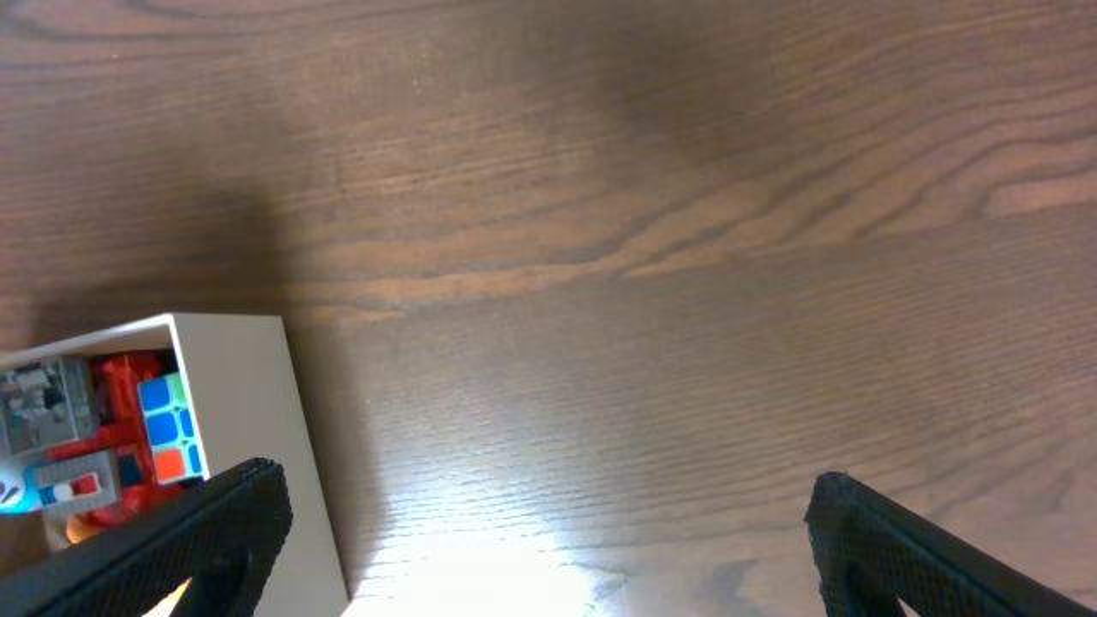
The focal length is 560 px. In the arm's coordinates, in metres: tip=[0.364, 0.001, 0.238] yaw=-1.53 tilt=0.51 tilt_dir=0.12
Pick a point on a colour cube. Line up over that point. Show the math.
Colour cube: at (165, 410)
Spot straight below the gripper: (563, 396)
Error right in the picture ≈ -0.211 m
Error up in the picture ≈ -0.004 m
Picture right, in the arm's axes = (cos(yaw), sin(yaw)) = (cos(-1.53), sin(-1.53)) = (0.041, -0.999)
Picture up, in the arm's axes = (-sin(yaw), cos(yaw)) = (0.999, 0.041)
Move = error right · picture right + error up · picture up = -0.211 · (0.041, -0.999) + (-0.004) · (0.999, 0.041) = (-0.013, 0.211) m
New position = tip + move = (0.364, 0.001) + (-0.013, 0.211) = (0.351, 0.212) m
Length of the move = √((-0.013)² + 0.211²) = 0.211 m
Lined up to begin with (within 0.02 m)? 0.211 ≥ 0.02, so no
